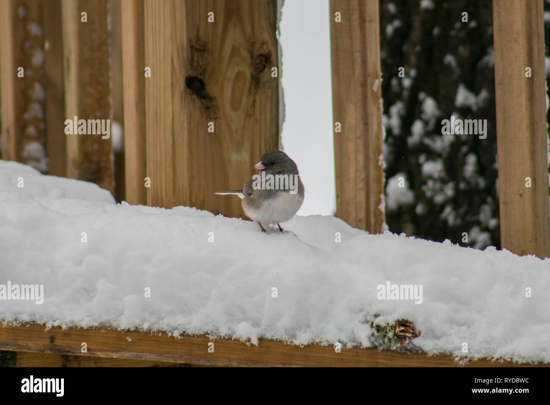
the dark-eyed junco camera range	42.7 in
